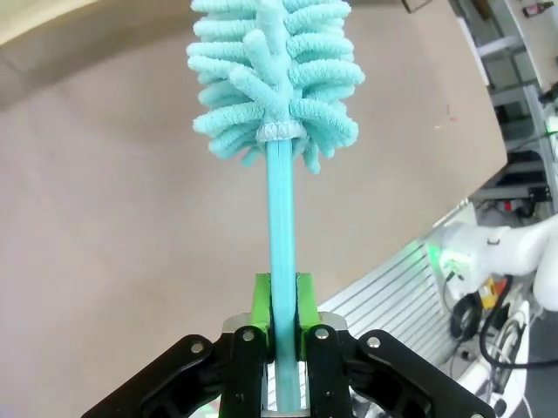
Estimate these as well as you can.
Find the distance between the spot at x=47, y=248 and the camera. No need to be exact.
=> 32 cm
Find the distance between the spot at x=88, y=392 and the camera. No need to be exact.
=> 33 cm
Find the distance between the spot at x=153, y=344 and the camera. No need to be exact.
=> 37 cm
